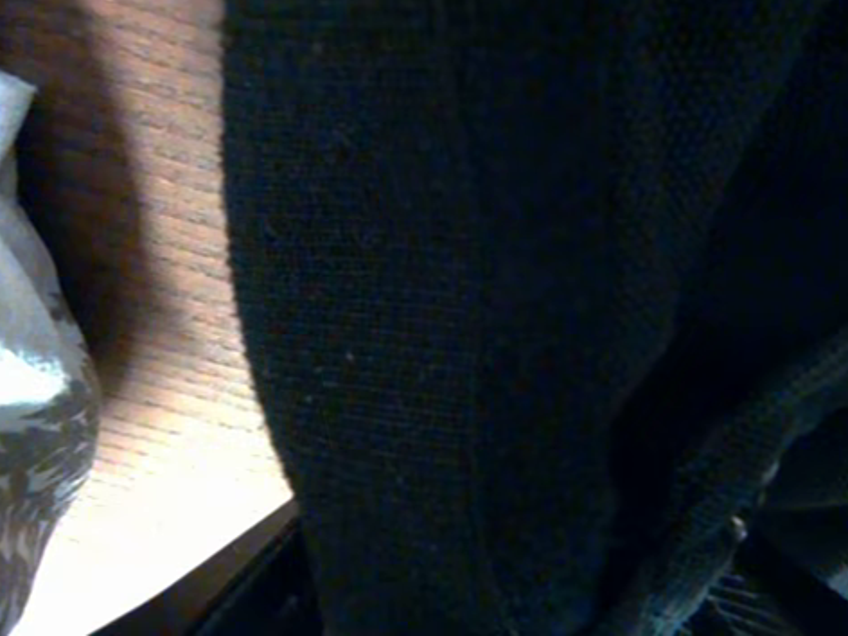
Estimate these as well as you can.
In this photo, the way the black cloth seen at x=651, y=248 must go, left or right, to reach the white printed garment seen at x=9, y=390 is left.
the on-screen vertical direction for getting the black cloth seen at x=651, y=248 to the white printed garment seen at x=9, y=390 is down
